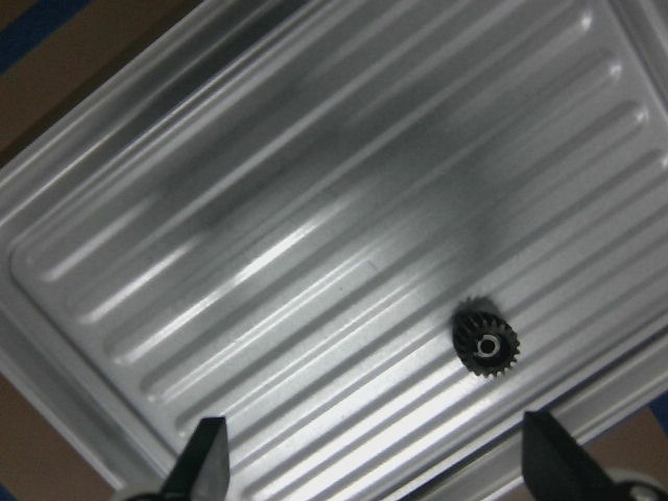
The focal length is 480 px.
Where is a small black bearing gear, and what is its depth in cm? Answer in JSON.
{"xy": [485, 341], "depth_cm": 17.1}
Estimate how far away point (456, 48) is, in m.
0.158
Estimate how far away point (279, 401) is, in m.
0.182
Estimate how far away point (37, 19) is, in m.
0.153
